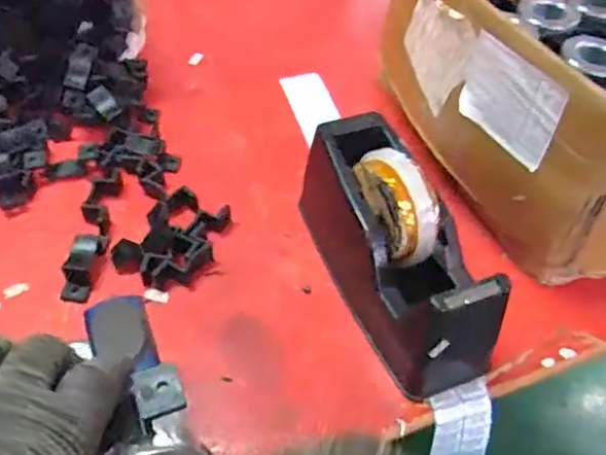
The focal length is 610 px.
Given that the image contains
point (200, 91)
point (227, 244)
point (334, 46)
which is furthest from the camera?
point (334, 46)

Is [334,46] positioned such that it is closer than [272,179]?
No

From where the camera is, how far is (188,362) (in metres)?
0.435

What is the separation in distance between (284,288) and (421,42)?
0.795 ft

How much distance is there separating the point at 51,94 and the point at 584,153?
463 millimetres

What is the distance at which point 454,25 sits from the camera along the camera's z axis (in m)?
0.471

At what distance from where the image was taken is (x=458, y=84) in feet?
1.600

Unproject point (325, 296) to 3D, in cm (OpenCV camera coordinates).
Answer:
(1.8, 5.4, 47.7)

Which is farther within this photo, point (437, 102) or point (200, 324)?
point (437, 102)

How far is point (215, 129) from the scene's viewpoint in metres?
0.605

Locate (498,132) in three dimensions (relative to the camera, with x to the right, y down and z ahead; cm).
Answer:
(14.6, -7.1, 45.7)

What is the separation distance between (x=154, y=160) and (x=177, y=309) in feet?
0.511

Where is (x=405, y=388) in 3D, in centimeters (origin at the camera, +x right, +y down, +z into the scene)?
(7.1, 11.1, 42.3)

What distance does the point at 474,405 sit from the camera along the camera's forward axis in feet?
1.409

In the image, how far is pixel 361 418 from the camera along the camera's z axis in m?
0.406

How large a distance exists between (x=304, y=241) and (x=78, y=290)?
0.599 ft

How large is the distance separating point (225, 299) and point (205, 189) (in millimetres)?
117

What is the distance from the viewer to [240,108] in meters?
0.631

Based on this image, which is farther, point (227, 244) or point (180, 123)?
point (180, 123)

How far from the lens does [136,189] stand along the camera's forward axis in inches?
21.76

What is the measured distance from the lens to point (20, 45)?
0.567 m

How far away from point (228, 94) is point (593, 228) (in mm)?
379

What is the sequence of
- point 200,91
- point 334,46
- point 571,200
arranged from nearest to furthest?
point 571,200 → point 200,91 → point 334,46
